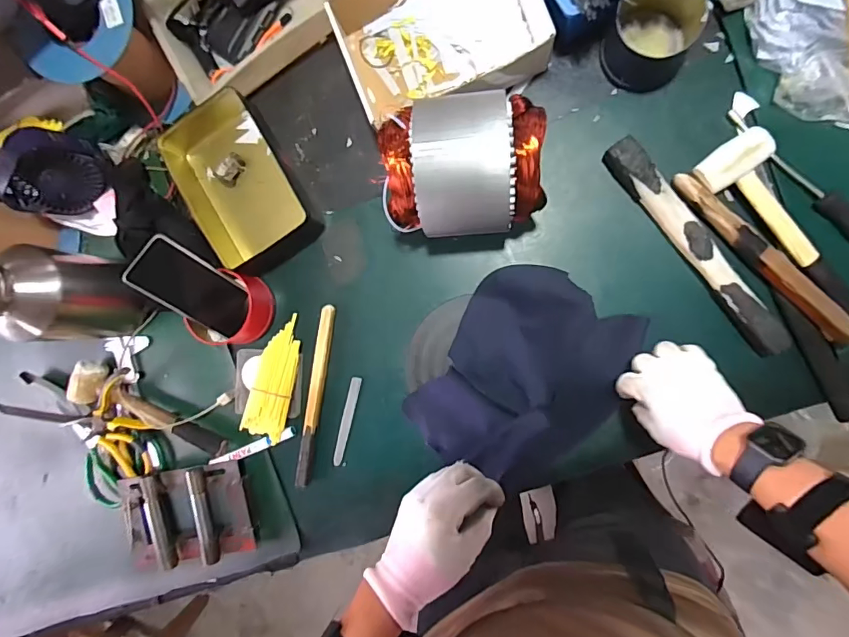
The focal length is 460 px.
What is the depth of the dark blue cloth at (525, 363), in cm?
62.5
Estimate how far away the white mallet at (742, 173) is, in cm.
55.6
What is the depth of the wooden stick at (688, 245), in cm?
57.7
